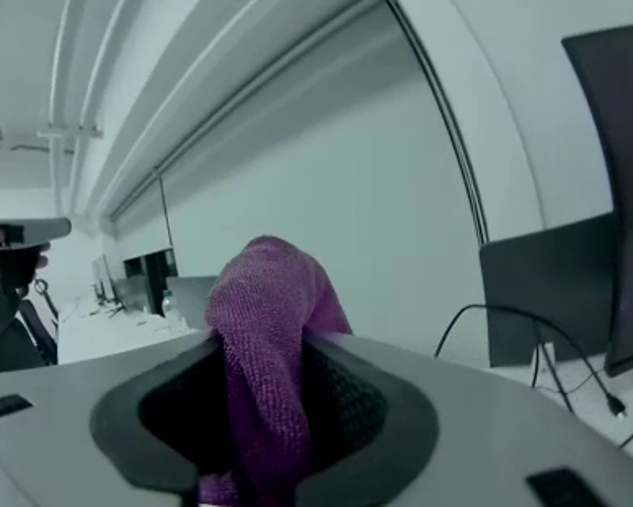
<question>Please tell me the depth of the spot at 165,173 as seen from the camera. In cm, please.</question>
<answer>Estimated at 142.5 cm.</answer>
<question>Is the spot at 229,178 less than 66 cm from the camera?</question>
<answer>No</answer>
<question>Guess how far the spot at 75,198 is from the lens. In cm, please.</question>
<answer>Its depth is about 188.1 cm.</answer>
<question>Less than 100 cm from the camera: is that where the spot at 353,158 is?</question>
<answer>Yes</answer>
